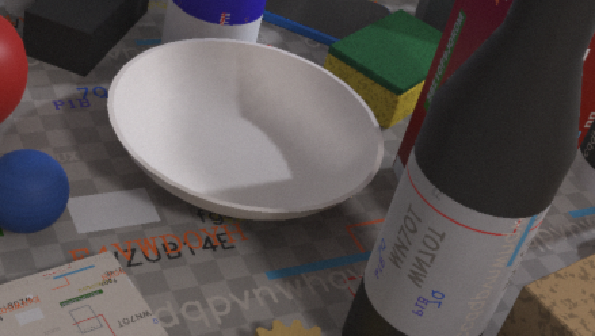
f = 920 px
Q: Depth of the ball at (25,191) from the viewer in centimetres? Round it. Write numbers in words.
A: forty-two centimetres
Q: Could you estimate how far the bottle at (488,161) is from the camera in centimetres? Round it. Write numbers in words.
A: thirty-four centimetres
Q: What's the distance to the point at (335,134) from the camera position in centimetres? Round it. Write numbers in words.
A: fifty-four centimetres
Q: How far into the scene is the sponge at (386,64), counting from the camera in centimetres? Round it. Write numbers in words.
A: fifty-eight centimetres
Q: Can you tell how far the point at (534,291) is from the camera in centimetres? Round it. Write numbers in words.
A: forty-one centimetres
